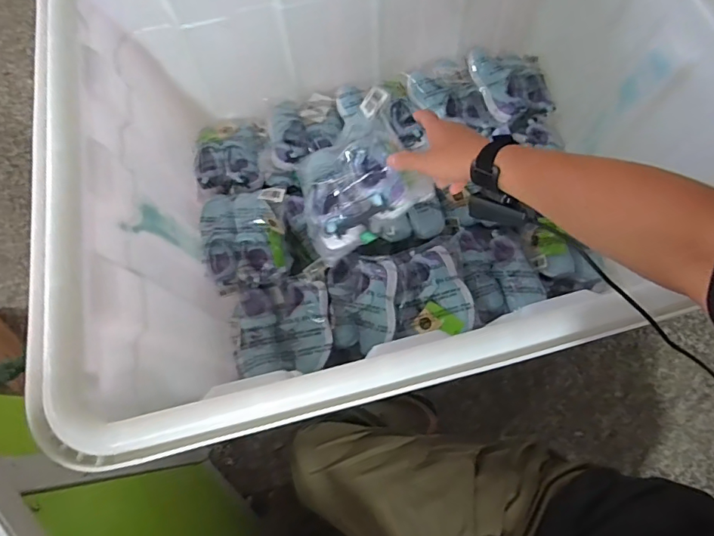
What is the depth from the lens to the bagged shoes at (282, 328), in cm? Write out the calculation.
Edges: (300, 277), (300, 373)
Physical size across the view: about 18.4 cm
Apparent size = 373 - 277 = 96 px
Focal length: about 470 px
Depth = focal length * physical size / apparent size = 470 * 18.4 / 96 = 90.1 cm
